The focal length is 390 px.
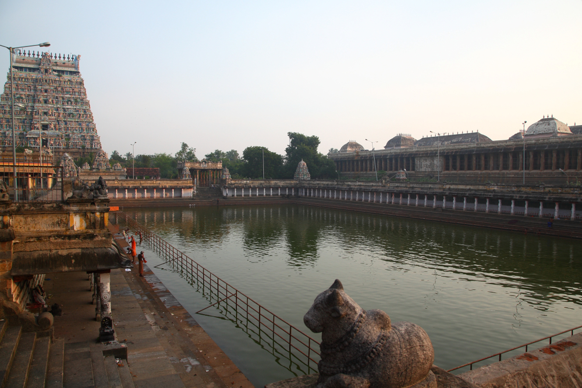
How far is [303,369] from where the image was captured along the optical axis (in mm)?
12148

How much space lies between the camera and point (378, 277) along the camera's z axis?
22.0 meters

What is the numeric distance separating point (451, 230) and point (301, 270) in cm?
2146

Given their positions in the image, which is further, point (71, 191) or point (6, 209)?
point (71, 191)

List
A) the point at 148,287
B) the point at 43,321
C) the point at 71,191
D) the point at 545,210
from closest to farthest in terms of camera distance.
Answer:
the point at 43,321 < the point at 71,191 < the point at 148,287 < the point at 545,210

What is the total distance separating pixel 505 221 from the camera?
3838 cm

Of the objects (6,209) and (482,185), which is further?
(482,185)

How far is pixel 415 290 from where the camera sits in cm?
1956

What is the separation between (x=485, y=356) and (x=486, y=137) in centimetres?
7479

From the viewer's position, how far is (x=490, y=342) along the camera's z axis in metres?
13.8

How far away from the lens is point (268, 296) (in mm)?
18688

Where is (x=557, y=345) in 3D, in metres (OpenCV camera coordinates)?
(6.73, 3.83, 9.88)

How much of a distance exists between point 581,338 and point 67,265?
547 inches

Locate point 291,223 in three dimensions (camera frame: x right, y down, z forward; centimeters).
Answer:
(3, 342, 4606)

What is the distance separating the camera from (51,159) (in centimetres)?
3322

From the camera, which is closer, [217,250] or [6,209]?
[6,209]

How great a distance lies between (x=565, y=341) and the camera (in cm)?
1016

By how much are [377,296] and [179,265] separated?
12920mm

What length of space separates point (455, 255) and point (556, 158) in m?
37.0

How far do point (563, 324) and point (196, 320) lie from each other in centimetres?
1437

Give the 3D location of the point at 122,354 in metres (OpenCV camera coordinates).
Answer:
(-4.36, 4.15, 10.12)

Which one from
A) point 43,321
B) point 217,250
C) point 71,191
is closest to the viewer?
point 43,321

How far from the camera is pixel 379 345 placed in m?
5.86
